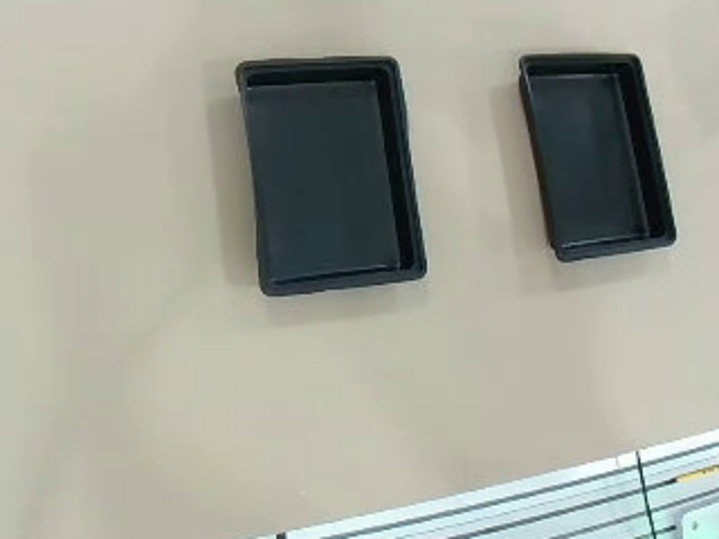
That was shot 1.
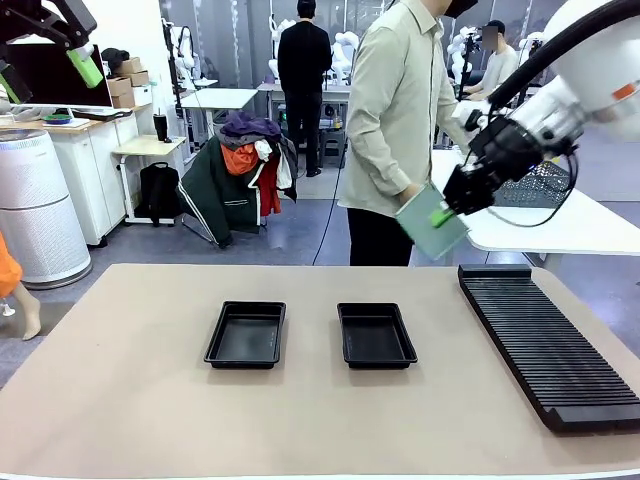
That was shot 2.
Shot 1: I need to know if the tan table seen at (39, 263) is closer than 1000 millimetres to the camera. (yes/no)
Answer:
Yes
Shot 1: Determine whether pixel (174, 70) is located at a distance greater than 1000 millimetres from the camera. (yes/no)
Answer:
No
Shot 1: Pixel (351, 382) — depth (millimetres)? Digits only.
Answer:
671
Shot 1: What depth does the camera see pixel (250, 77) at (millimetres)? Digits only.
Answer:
641
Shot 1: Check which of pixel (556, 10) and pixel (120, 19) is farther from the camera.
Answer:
pixel (556, 10)
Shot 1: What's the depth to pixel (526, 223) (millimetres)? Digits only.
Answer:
728
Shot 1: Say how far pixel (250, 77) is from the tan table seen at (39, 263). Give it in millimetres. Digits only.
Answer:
226
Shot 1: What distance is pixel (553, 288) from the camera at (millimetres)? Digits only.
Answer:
732
